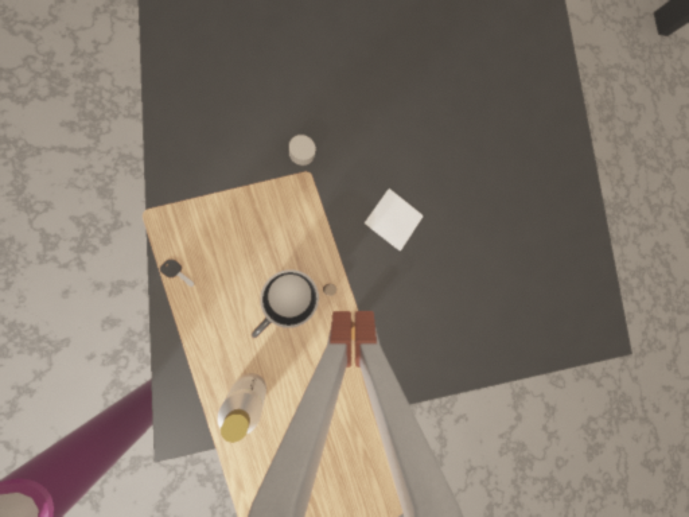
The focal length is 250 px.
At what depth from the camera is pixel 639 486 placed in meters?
1.357

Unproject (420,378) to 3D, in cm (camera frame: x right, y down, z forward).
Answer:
(13.5, 21.4, 44.6)

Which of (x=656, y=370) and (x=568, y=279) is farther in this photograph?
(x=656, y=370)

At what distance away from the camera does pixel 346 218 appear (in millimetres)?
447

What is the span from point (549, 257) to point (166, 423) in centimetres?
75.2

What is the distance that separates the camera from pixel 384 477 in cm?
41.5

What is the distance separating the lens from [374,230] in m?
0.455

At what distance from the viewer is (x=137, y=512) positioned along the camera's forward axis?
88.7cm

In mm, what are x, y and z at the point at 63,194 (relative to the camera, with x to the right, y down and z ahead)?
(-1048, -239, 937)

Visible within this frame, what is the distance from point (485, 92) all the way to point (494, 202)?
24.5cm

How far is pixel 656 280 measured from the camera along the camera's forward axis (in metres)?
1.540

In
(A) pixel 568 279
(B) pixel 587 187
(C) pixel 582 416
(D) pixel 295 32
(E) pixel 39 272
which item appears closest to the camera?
(D) pixel 295 32

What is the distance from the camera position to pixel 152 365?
363 mm

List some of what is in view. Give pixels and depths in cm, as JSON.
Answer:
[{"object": "tile", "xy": [393, 220], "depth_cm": 46.4}, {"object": "key", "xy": [174, 271], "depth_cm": 37.8}, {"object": "cap", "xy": [302, 150], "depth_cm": 42.3}, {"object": "mug", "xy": [287, 300], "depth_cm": 40.7}, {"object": "bottle", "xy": [242, 407], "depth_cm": 30.2}]

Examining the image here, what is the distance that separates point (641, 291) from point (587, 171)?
62.10 inches

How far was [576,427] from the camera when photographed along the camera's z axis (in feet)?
4.298

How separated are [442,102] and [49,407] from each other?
4.974 feet

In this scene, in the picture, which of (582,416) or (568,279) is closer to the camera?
(568,279)
